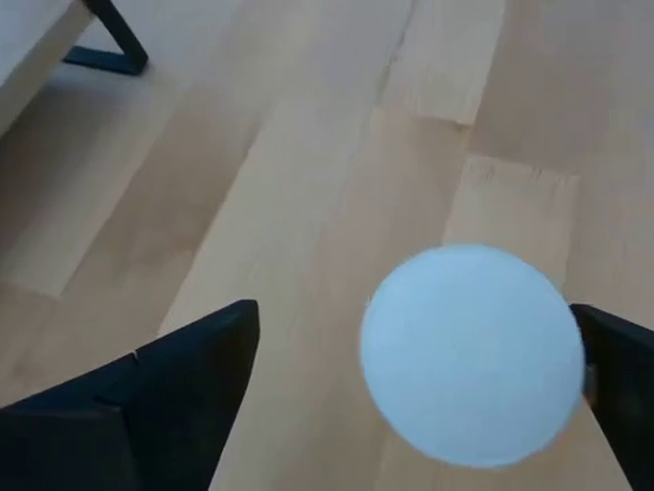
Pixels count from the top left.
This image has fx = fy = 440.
Operator: How far away does the smooth white cap at (473, 349) sit from the point where this was shot?
Robot: 87 millimetres
Operator: 30 millimetres: is the smooth white cap at (473, 349) wider than that?
Robot: yes
